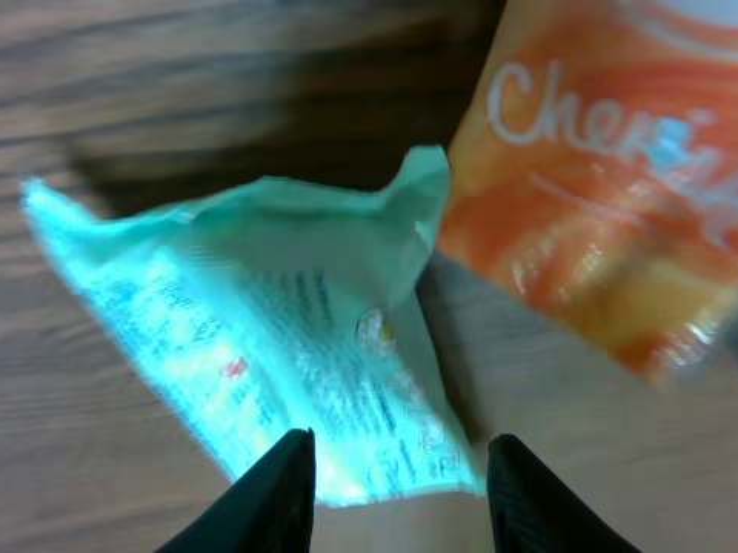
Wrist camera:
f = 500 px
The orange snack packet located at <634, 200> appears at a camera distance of 0.073 m.
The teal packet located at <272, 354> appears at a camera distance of 0.110 m.
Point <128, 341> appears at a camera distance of 0.111 m.
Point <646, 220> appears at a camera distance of 0.073 m.
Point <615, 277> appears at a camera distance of 0.078 m.
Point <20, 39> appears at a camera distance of 0.097 m.
